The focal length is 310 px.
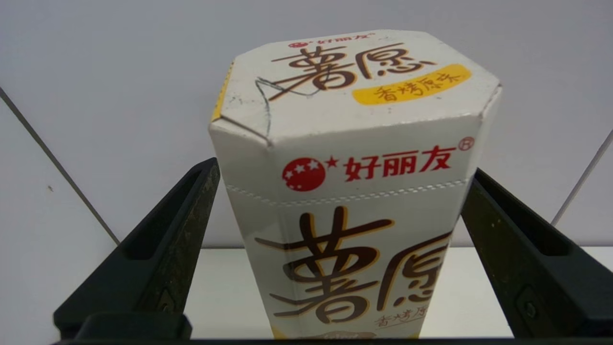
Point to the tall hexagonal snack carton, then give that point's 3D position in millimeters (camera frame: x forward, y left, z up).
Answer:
(349,191), at (62, -9, -3)

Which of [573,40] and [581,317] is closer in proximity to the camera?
[581,317]

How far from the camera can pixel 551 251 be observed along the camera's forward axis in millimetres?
78

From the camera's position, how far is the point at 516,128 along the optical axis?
20.0 cm

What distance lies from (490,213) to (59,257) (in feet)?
1.031

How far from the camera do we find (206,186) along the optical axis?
0.356ft

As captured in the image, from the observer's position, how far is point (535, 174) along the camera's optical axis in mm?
222

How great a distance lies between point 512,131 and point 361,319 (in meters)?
0.177

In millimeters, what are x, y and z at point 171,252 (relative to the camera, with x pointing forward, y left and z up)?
(79, 34, -20)

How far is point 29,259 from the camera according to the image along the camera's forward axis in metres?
0.231

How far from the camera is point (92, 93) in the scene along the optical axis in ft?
0.682

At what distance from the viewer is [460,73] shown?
65 millimetres

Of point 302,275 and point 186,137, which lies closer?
point 302,275

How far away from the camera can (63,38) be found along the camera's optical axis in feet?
0.605

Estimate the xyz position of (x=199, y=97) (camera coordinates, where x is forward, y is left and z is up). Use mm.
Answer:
(204, 71, 51)

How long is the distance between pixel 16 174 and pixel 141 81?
0.124 meters

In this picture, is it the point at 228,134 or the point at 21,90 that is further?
the point at 21,90

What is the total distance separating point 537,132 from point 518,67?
0.171ft
